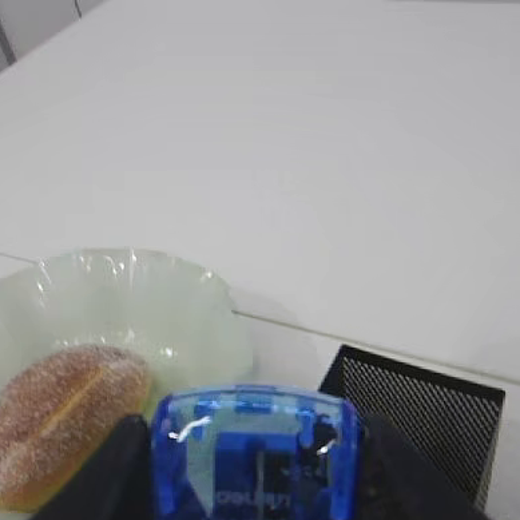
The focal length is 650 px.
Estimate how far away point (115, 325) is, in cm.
46.4
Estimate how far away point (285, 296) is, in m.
0.484
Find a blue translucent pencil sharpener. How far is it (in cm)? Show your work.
Pixel: (254, 461)
Edges: (155, 497), (353, 497)
Span in the image = 353 − 155 = 198 px
Actual span ≈ 3.3 cm
Depth = focal length × actual span / span in the image = 650 × 3.3 / 198 = 10.8 cm
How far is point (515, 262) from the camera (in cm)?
47.3
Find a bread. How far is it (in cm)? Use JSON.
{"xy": [55, 413], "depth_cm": 35.5}
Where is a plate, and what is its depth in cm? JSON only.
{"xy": [153, 304], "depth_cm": 45.3}
